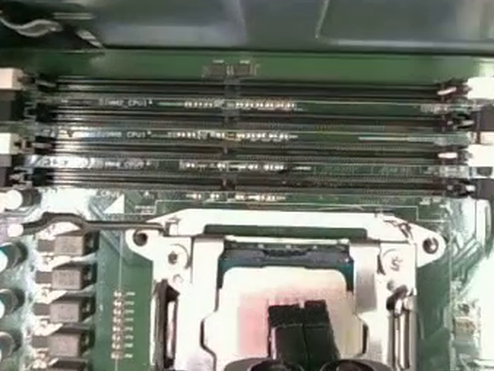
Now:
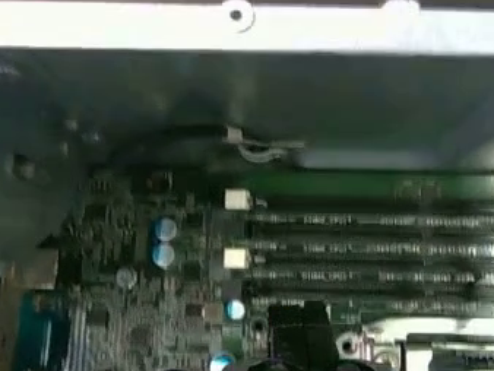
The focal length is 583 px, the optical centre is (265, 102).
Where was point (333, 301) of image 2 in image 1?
[127, 191]
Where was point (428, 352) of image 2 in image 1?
[222, 244]
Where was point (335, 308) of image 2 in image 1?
[129, 198]
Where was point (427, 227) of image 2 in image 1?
[236, 110]
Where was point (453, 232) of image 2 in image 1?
[265, 116]
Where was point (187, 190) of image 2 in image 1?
out of view
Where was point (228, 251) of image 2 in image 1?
out of view
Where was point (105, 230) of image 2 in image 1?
out of view
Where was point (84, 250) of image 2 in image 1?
out of view
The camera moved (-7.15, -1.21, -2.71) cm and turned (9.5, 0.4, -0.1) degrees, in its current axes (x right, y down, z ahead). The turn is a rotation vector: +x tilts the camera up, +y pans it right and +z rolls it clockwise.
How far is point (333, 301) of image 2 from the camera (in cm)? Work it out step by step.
Same point in image 1: (127, 191)
Lens distortion: small
Corrected for the turn = (127, 191) rotated by (-9.5, -0.4, 0.1) degrees = (117, 293)
Disparity in x = 117 − 333 = -216 px
Pixels from centre = 117 − 265 = -148 px
Depth = (focal length × move right − pixels from centre × move ahead) / disparity = (583 × (-7.15) − (-148) × (-2.71)) / (-216) = (-4168.45 − 401.08) / (-216) = -4569.53 / (-216) = 21.2 cm
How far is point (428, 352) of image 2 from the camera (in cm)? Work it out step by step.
Same point in image 1: (222, 244)
Lens distortion: small
Corrected for the turn = (222, 244) rotated by (-9.5, -0.4, 0.1) degrees = (215, 352)
Disparity in x = 215 − 428 = -213 px
Pixels from centre = 215 − 265 = -50 px
Depth = (focal length × move right − pixels from centre × move ahead) / disparity = (583 × (-7.15) − (-50) × (-2.71)) / (-213) = (-4168.45 − 135.5) / (-213) = -4303.95 / (-213) = 20.2 cm
